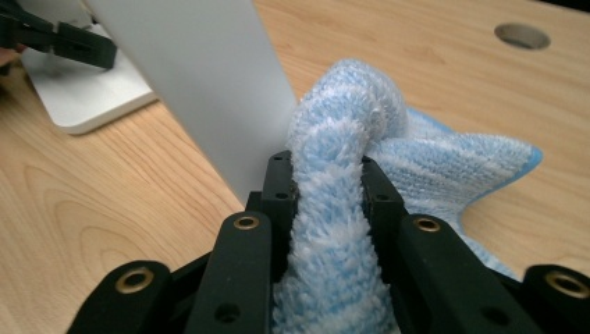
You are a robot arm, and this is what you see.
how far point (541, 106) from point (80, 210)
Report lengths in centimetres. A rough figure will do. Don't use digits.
thirty-four centimetres

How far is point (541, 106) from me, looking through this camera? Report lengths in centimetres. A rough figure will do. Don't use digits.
twenty-three centimetres

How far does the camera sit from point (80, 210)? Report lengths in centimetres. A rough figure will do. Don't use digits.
nineteen centimetres

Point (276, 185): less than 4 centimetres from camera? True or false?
false

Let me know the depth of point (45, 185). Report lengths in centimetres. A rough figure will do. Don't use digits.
twenty centimetres

